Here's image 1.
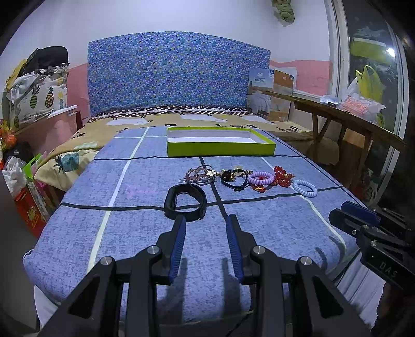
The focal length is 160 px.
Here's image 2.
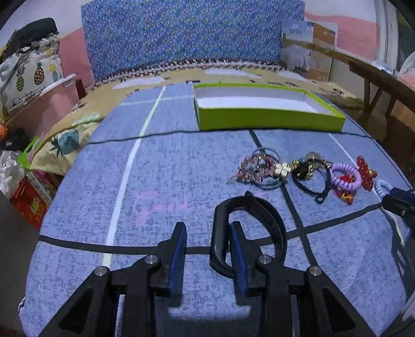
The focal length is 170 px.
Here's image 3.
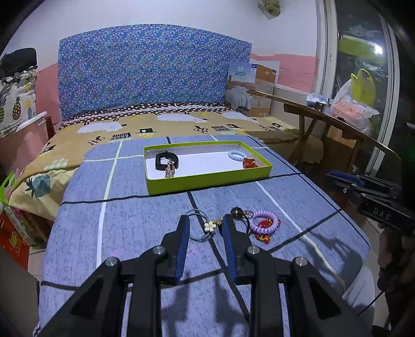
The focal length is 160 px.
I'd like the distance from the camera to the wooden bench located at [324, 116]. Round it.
16 inches

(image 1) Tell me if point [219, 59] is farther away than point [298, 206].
yes

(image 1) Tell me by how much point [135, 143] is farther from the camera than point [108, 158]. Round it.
4 inches

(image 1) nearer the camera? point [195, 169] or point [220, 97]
point [195, 169]

